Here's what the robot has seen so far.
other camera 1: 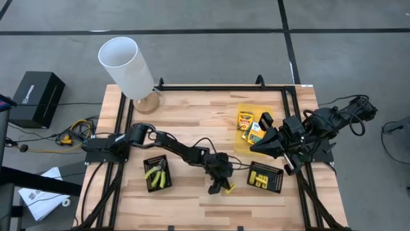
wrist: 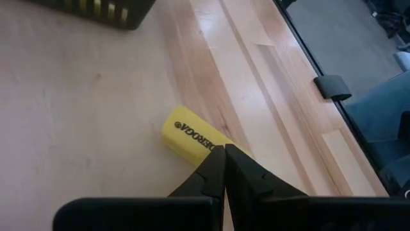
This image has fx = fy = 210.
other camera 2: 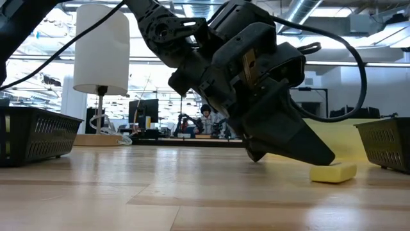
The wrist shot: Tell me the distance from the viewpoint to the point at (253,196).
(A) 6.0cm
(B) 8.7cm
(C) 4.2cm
A
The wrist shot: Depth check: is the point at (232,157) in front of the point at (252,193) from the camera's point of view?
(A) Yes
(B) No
B
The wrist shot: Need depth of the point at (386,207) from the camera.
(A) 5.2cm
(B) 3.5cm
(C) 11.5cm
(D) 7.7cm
B
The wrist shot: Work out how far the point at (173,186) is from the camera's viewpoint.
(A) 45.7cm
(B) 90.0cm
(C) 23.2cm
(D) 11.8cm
D
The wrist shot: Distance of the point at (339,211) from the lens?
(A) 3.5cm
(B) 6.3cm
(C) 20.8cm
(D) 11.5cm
A
